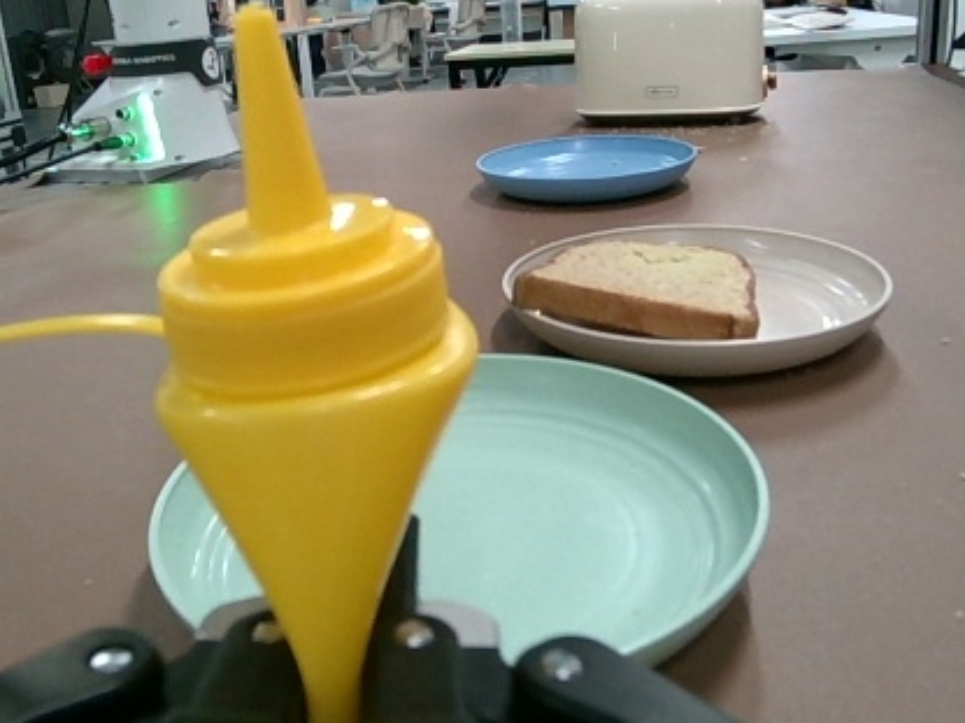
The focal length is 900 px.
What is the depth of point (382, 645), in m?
0.12
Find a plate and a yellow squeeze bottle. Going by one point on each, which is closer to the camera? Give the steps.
Plate: at (591, 503), depth ≈ 31.4 cm
Yellow squeeze bottle: at (322, 347), depth ≈ 10.8 cm
Compare the depths: 10.8 < 31.4
Closer: yellow squeeze bottle
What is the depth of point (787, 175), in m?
0.80
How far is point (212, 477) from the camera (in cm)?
11.1
